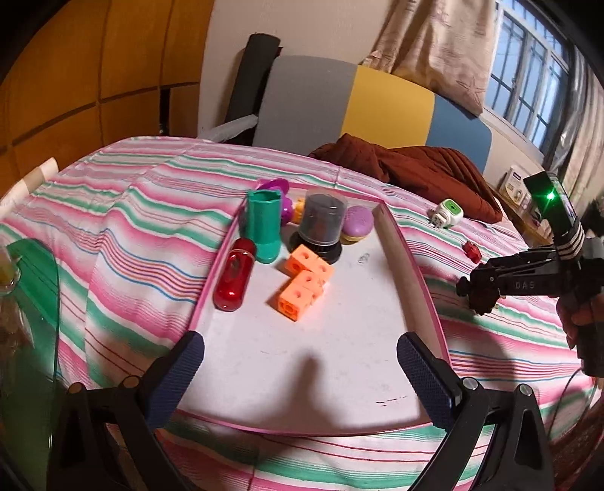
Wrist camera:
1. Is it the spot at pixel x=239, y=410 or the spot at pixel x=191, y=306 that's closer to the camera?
the spot at pixel x=239, y=410
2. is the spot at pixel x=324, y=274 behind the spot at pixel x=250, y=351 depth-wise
yes
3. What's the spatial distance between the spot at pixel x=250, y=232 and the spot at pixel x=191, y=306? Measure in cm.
9.7 centimeters
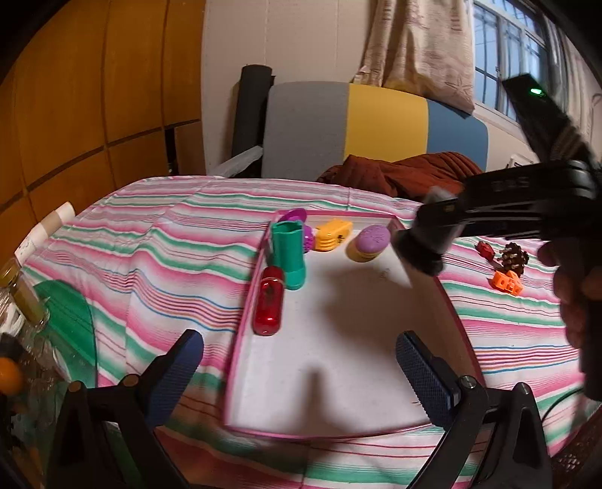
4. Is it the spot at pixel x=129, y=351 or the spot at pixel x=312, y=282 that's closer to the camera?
the spot at pixel x=129, y=351
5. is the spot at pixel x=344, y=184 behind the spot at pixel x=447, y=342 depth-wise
yes
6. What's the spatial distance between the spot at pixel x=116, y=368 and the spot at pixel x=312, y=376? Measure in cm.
18.2 centimeters
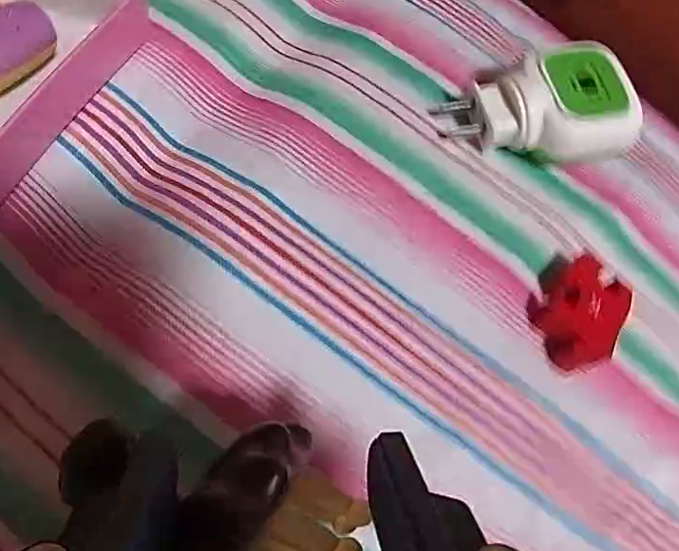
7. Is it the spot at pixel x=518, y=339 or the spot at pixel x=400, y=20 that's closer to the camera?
the spot at pixel x=518, y=339
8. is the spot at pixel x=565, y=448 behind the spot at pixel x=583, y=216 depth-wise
no
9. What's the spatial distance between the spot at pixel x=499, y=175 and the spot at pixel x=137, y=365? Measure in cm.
16.7 centimeters
